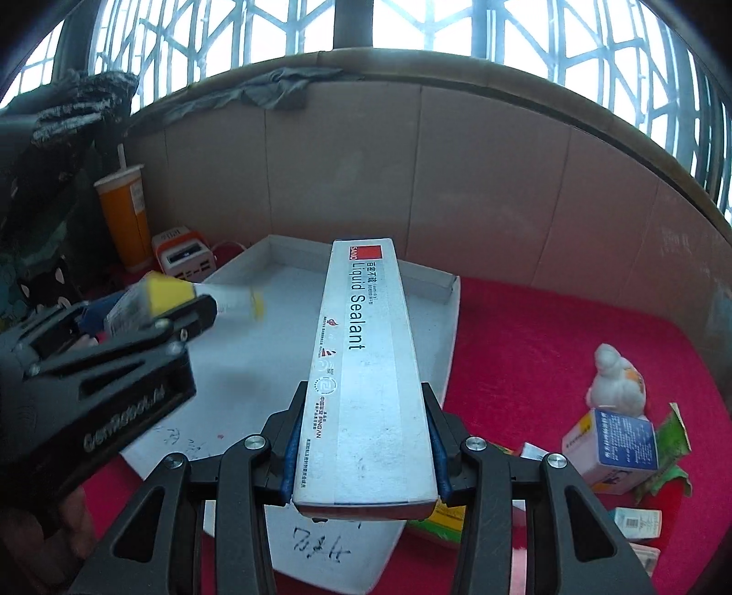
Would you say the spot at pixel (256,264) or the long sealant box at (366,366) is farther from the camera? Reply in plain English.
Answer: Seen from the camera, of the spot at pixel (256,264) and the long sealant box at (366,366) the further one is the spot at pixel (256,264).
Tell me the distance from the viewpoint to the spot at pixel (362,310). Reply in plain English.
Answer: The estimated depth of the spot at pixel (362,310) from the camera is 5.4 inches.
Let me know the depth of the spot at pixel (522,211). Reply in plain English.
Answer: The spot at pixel (522,211) sits 12.1 inches from the camera.
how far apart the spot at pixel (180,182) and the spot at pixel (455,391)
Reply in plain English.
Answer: The distance separating the spot at pixel (180,182) and the spot at pixel (455,391) is roughly 19.3 inches.
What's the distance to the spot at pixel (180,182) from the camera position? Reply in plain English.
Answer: Measured from the camera, the spot at pixel (180,182) is 14.0 inches away.
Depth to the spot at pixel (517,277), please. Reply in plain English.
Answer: The image puts the spot at pixel (517,277) at a depth of 14.4 inches.
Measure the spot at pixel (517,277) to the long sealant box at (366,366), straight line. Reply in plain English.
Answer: The actual distance between the spot at pixel (517,277) and the long sealant box at (366,366) is close to 13.8 inches.
